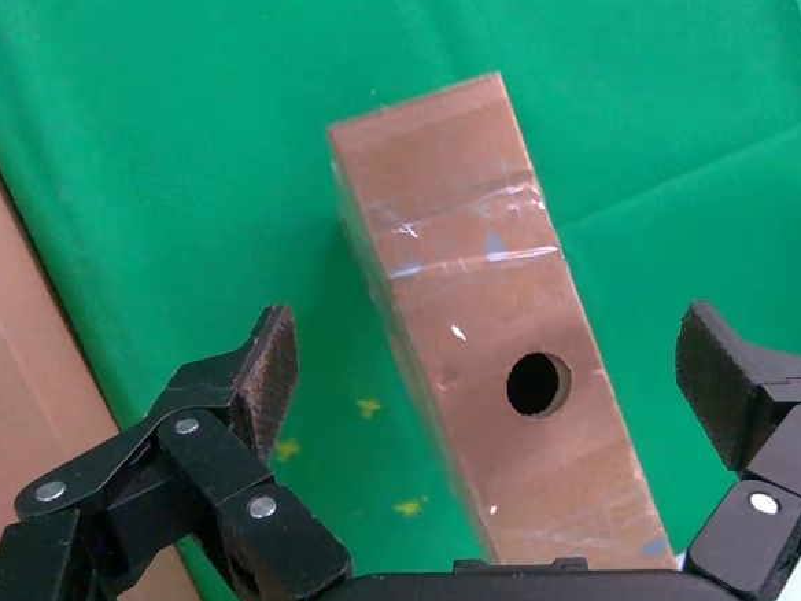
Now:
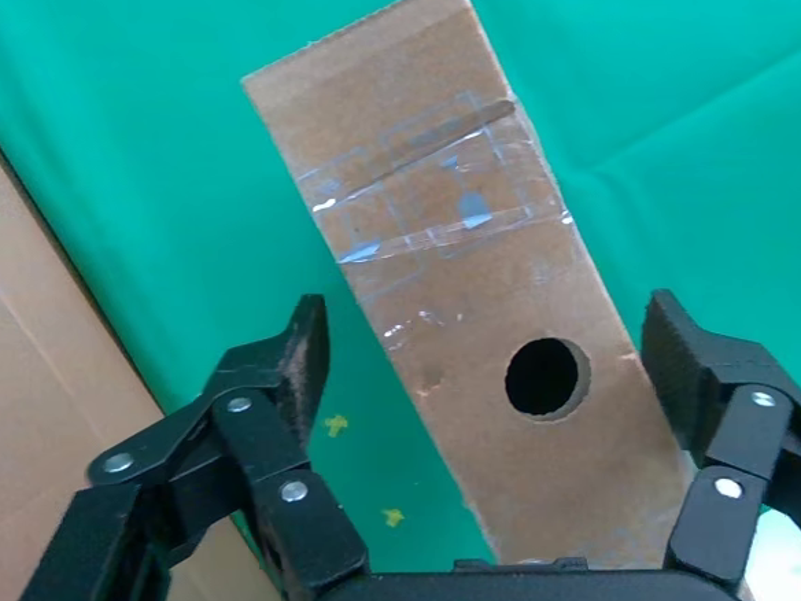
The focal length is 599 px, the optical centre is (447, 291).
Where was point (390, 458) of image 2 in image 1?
[335, 486]
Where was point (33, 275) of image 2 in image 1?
[11, 275]
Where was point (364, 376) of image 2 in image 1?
[319, 404]
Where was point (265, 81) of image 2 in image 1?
[348, 131]
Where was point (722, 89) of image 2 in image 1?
[656, 180]
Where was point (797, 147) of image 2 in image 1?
[713, 235]
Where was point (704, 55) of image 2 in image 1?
[643, 150]
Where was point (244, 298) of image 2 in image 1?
[214, 319]
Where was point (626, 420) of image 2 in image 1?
[587, 424]
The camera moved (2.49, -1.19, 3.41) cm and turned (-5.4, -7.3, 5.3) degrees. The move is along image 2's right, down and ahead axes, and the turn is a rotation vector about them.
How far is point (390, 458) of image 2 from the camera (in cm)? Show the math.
In image 1: (335, 486)
Lens distortion: small
Without the rotation = (335, 486) rotated by (5.4, 7.3, -5.3) degrees = (429, 429)
Disparity in x = 429 − 390 = 39 px
Pixels from centre = 429 − 447 = -18 px
Depth = (focal length × move right − pixels from centre × move ahead) ÷ disparity = (599 × 2.49 − (-18) × 3.41) ÷ 39 = (1491.51 − (-61.38)) ÷ 39 = 1552.89 ÷ 39 = 39.8 cm
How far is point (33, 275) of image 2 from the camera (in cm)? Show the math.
In image 1: (11, 275)
Lens distortion: small
Without the rotation = (11, 275) rotated by (5.4, 7.3, -5.3) degrees = (115, 256)
Disparity in x = 115 − 33 = 82 px
Pixels from centre = 115 − 447 = -332 px
Depth = (focal length × move right − pixels from centre × move ahead) ÷ disparity = (599 × 2.49 − (-332) × 3.41) ÷ 82 = (1491.51 − (-1132.12)) ÷ 82 = 2623.63 ÷ 82 = 32.0 cm
